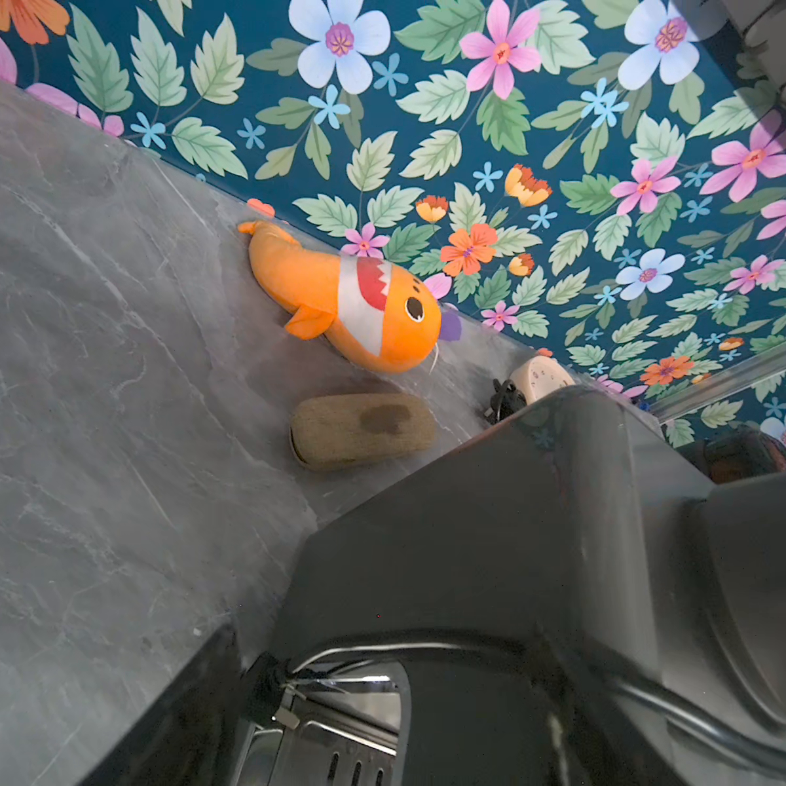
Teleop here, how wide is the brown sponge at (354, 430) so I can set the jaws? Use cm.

around 6 cm

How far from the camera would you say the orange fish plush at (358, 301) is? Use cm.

around 41 cm

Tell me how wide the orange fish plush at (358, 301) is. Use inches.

around 3 in

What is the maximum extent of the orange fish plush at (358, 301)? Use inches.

around 8 in

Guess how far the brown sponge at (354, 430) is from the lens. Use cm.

around 40 cm

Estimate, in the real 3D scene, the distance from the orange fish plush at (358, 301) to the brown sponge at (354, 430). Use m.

around 0.11 m

